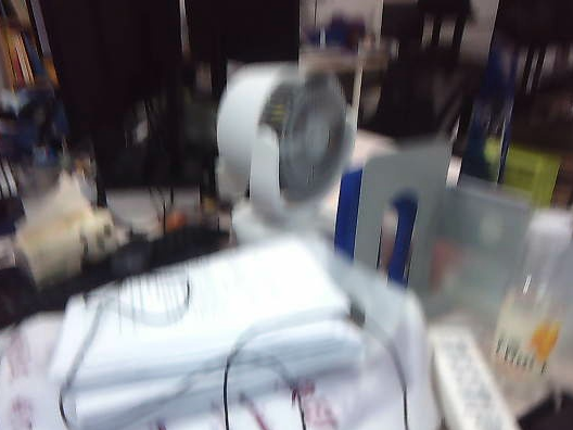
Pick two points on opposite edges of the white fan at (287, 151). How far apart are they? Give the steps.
True size: about 24.1 cm
Opposite edges: (220, 154), (350, 149)
Apparent size = sqrt((350 - 220)^2 + (154 - 149)^2) = 130 px
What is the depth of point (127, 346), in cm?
52.4
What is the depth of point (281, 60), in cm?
117.4
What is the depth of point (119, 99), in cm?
105.0
